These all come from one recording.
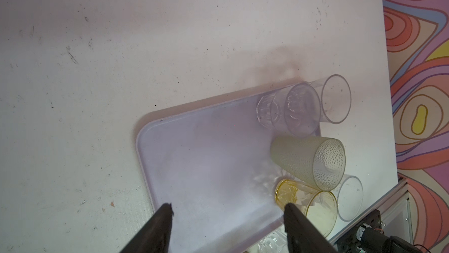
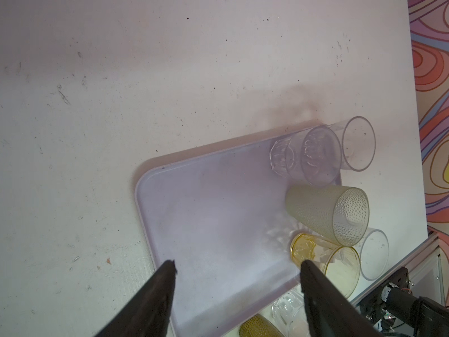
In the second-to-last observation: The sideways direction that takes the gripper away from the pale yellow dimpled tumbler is left.
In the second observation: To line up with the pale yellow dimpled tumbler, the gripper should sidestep right.
